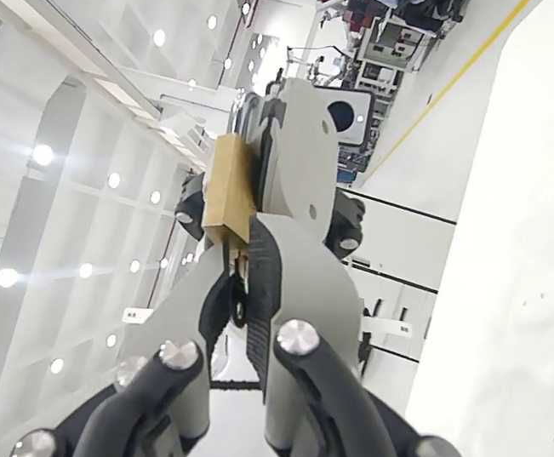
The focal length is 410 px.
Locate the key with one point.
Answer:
(234,265)

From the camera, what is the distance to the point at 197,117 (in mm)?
5280

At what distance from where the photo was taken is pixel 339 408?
8.1 centimetres

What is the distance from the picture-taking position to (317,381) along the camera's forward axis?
8.6cm

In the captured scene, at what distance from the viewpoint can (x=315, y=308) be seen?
0.348 feet

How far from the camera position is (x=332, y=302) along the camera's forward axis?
108mm
